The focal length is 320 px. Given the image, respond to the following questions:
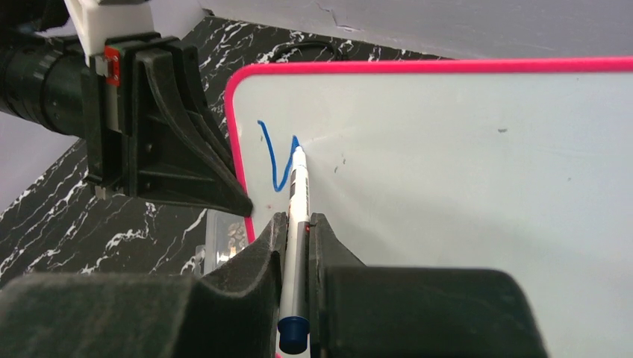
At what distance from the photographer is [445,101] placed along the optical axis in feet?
0.54

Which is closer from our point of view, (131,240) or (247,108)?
(247,108)

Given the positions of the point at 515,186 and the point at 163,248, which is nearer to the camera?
the point at 515,186

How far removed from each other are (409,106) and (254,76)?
3.48 inches

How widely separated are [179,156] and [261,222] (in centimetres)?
7.1

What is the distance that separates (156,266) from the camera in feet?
1.39

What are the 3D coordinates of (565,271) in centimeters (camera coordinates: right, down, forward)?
(14.4, 5.2, 18.6)

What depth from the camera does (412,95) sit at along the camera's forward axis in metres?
0.17

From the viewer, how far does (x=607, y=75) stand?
143 millimetres

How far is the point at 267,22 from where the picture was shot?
0.69m

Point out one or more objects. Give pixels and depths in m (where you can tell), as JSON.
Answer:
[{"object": "short upstroke", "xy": [286, 172]}, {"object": "board", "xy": [463, 164], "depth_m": 0.175}, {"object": "white marker", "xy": [297, 201], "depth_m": 0.148}]

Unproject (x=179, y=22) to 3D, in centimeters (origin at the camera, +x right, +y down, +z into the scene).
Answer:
(-31.9, -37.1, 74.5)

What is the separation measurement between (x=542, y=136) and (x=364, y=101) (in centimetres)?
9.0

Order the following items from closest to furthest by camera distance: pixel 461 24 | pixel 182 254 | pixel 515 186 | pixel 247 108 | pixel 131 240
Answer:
pixel 515 186
pixel 247 108
pixel 182 254
pixel 131 240
pixel 461 24

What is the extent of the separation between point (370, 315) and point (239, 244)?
35.3cm

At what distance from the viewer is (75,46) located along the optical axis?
0.20m

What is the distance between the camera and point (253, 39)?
0.66 meters

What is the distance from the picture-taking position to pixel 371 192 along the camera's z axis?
0.20 m
